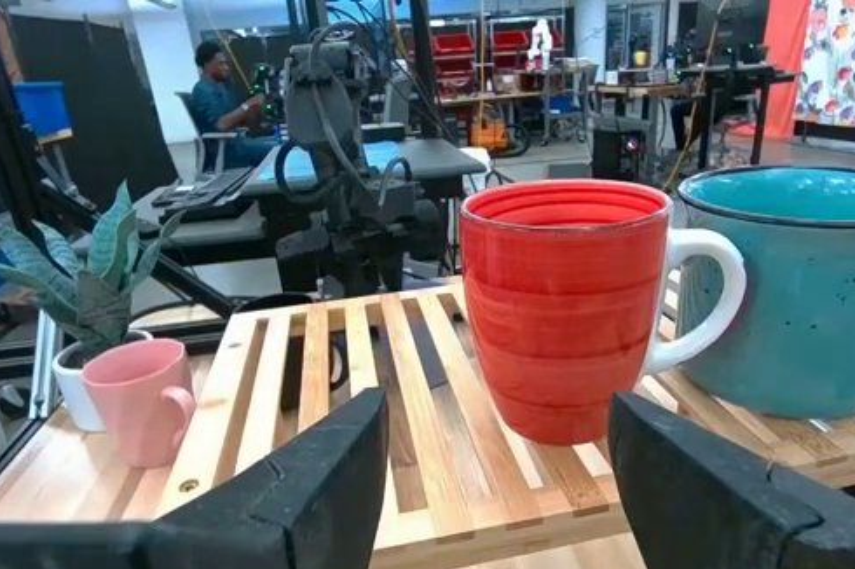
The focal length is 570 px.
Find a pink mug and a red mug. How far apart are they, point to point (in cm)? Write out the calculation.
Pink mug: at (149, 400), depth ≈ 54.6 cm
Red mug: at (571, 245), depth ≈ 20.9 cm
Offset across the image ≈ 35.6 cm
Depth offset = 54.6 − 20.9 = 33.7 cm
Total distance = √(offset across the image² + depth offset²) = √(35.6² + 33.7²) = 49.0 cm
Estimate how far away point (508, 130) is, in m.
5.346
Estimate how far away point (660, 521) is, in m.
0.085
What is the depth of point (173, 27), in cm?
421.6
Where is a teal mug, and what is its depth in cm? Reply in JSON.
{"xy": [838, 233], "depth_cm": 22.2}
